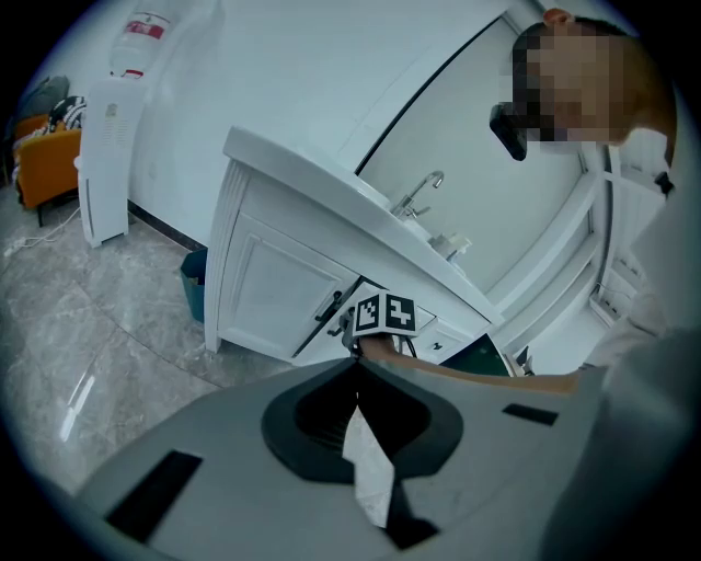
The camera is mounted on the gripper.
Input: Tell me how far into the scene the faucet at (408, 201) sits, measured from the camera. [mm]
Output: 661
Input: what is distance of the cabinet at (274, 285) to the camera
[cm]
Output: 37.6
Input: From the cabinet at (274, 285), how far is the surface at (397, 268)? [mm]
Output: 293
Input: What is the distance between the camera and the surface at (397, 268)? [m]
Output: 0.365
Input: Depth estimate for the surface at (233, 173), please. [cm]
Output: 22.2
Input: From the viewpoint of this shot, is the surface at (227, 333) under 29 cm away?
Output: No
